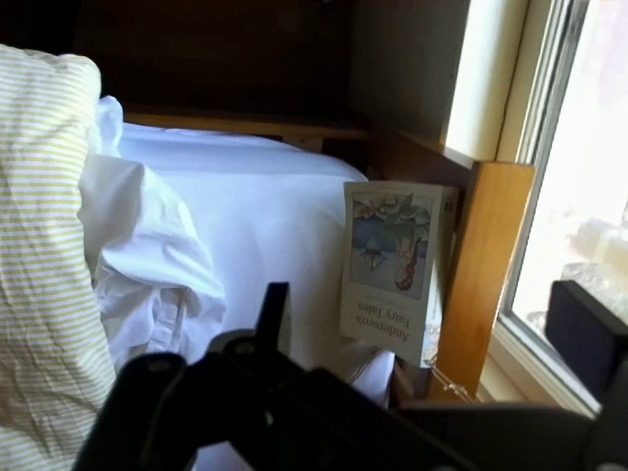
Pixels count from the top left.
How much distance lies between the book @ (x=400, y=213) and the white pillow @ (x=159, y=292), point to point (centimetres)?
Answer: 27.9 centimetres.
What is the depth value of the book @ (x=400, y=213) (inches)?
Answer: 21.0 inches.
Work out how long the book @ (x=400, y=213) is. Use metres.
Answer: 0.193 metres.
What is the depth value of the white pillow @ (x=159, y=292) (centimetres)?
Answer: 52.6 centimetres.
